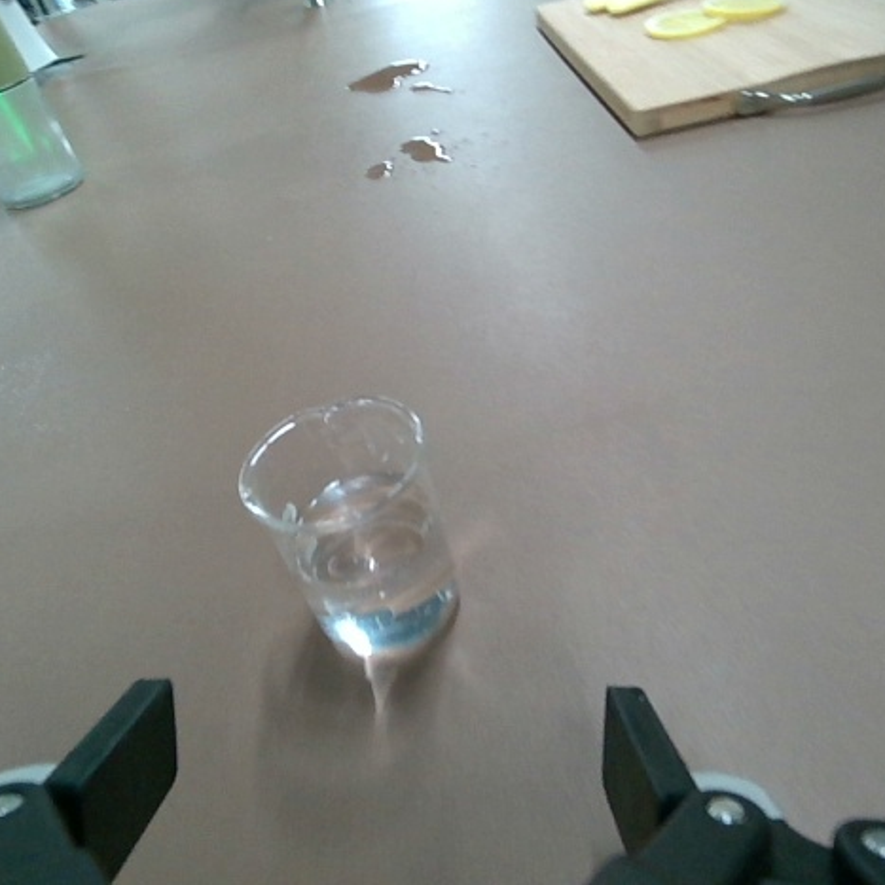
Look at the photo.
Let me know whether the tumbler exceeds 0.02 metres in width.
yes

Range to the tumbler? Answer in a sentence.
I'd estimate 0.184 metres.

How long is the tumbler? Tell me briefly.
0.074 metres or so.

